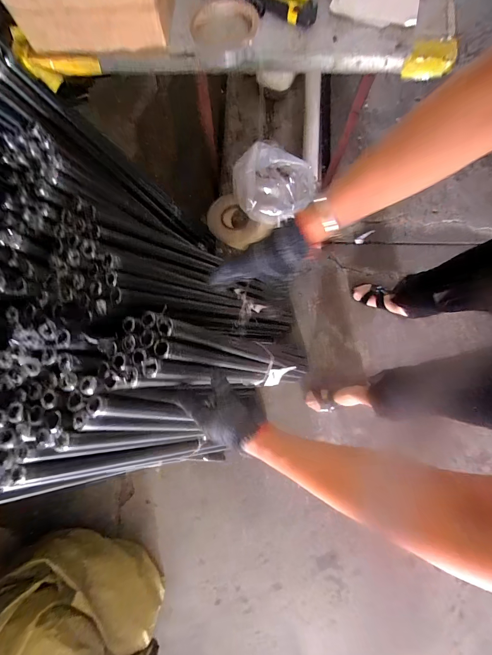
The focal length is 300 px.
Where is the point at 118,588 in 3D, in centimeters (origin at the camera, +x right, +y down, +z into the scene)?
(-41.7, 83.8, 93.8)

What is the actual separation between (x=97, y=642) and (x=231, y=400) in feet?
2.964

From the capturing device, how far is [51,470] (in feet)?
1.297

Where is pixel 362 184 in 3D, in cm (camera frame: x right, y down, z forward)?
(13.1, -16.4, 35.0)

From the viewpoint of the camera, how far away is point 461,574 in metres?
0.246

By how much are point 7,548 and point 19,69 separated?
1240 millimetres

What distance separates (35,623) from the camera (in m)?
0.749

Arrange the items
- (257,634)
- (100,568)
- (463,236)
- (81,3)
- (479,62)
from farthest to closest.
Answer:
(463,236) > (257,634) > (100,568) > (81,3) > (479,62)

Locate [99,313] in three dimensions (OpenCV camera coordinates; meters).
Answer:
(-0.228, -0.023, 0.441)

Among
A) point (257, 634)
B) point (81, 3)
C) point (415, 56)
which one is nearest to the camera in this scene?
point (81, 3)

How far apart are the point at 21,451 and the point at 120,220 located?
0.392 meters

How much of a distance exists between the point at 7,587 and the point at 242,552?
71.2cm

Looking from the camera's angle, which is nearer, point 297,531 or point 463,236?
point 297,531

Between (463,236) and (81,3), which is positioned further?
(463,236)

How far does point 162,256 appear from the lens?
1.911 feet

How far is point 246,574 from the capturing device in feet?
3.482

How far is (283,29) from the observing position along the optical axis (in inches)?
15.69

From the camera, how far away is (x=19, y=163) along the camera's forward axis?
46.1 cm

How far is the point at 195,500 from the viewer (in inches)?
44.31

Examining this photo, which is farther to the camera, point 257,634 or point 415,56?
point 257,634

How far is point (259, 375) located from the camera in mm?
759

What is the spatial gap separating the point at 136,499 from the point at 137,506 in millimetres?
24

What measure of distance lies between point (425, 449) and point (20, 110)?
1.494m
